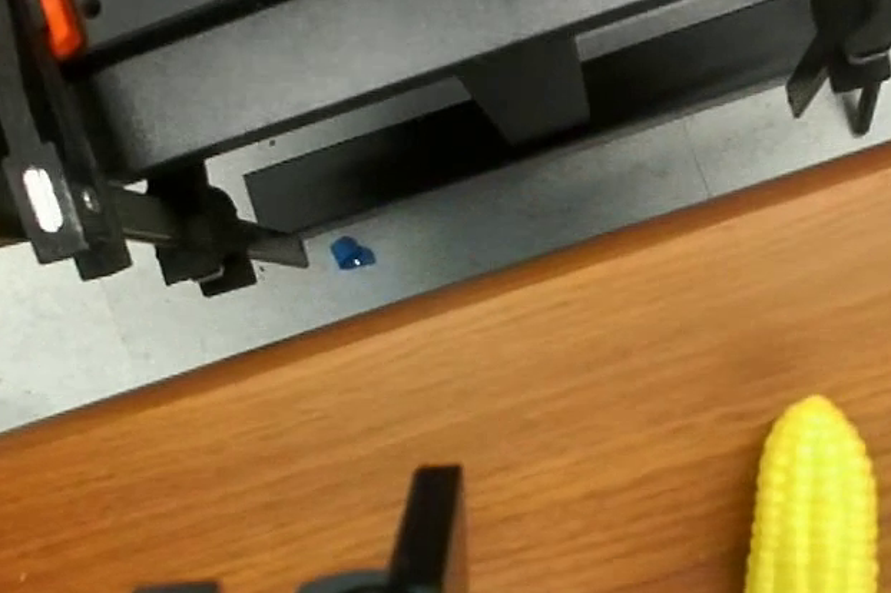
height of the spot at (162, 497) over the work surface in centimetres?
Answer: 0.0 cm
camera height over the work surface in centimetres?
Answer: 29.2 cm
